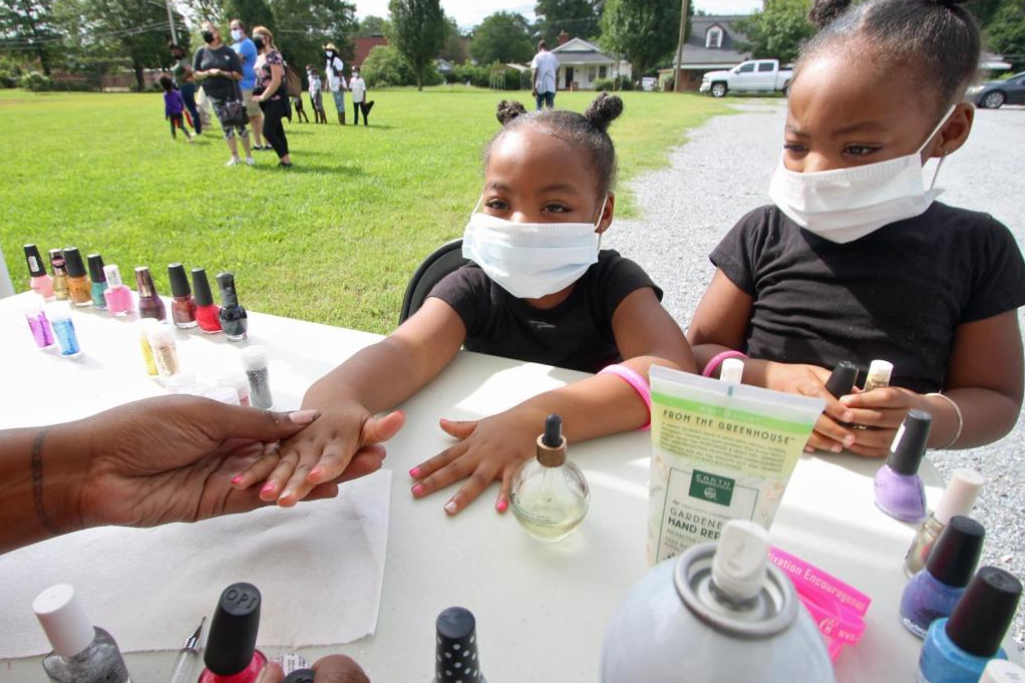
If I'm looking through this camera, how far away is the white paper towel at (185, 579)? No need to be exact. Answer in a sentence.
In this image, the depth of the white paper towel at (185, 579) is roughly 40 cm.

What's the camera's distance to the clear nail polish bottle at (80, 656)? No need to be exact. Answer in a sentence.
From the viewpoint of this photo, the clear nail polish bottle at (80, 656) is 32 cm away.

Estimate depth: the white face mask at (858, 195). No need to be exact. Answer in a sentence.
The range from the camera to the white face mask at (858, 195) is 59 cm.

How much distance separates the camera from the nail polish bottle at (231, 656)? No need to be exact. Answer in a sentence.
Measured from the camera, the nail polish bottle at (231, 656) is 30 cm away.

